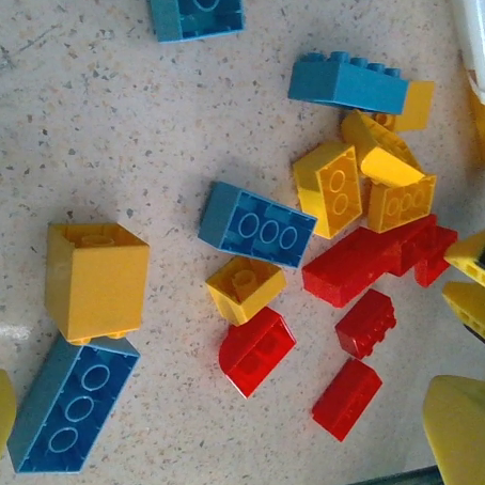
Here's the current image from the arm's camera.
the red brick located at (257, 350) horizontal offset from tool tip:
0.024m to the right
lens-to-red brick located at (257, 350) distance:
0.250m
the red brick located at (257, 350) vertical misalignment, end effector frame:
0.099m down
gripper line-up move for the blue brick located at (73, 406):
0.065m to the left; 0.079m down
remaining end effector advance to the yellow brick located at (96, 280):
0.067m
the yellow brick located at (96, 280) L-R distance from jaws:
0.046m to the left
